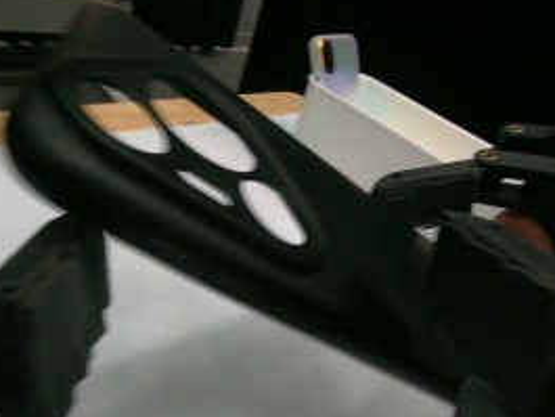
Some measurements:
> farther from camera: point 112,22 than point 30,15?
no
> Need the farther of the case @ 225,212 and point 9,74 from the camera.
point 9,74
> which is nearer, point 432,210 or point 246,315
point 432,210
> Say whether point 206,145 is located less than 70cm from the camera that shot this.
yes
